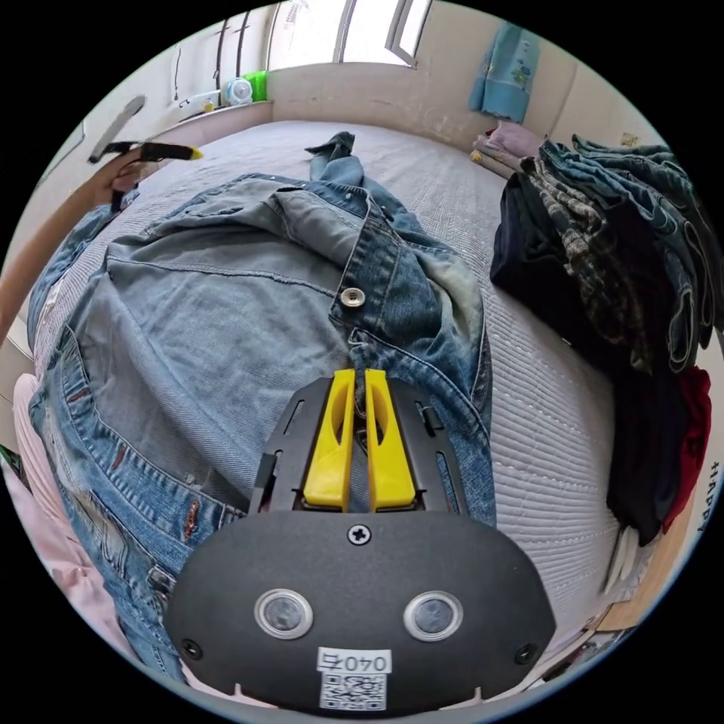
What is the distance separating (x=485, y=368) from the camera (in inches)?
5.97

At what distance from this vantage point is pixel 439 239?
0.918 ft

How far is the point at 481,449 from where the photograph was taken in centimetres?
13.4

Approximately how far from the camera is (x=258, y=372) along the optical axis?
0.484 ft

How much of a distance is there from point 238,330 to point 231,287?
0.195 ft

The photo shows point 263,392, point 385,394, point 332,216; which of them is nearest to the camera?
point 385,394

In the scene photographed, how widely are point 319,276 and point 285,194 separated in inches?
5.32

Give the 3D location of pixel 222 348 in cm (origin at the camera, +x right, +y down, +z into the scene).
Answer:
(-11.7, -1.9, 15.0)

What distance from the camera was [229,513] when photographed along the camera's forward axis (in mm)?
99

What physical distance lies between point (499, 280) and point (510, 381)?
14.1cm

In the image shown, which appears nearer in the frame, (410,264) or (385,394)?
(385,394)

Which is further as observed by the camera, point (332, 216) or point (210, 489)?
point (332, 216)

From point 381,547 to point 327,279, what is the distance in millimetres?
212

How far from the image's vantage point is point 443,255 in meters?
0.195

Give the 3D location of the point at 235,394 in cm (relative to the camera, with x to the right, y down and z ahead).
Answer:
(-9.3, 1.7, 13.6)

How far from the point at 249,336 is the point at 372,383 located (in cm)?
11.8

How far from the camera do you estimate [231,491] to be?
109 millimetres

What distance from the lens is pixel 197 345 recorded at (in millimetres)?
146

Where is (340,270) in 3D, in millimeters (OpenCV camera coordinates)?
(-25, -105, 207)

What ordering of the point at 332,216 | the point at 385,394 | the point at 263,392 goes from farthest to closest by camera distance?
1. the point at 332,216
2. the point at 263,392
3. the point at 385,394

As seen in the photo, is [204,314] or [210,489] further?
[204,314]

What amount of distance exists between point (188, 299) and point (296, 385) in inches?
6.23

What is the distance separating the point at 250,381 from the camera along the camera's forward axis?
0.143 metres
